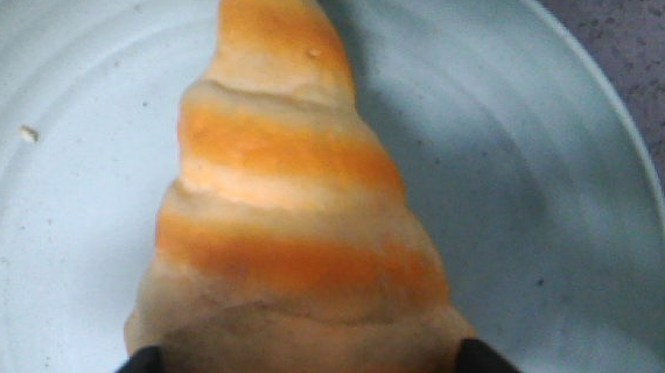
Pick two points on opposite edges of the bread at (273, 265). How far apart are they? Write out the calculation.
Physical size ≈ 6.8 cm
Edge pixels: (126, 333), (405, 206)
Apparent size = sqrt((405 - 126)^2 + (333 - 206)^2) = 307 px
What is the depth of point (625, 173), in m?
0.145
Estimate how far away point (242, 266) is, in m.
0.115
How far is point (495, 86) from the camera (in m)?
0.154
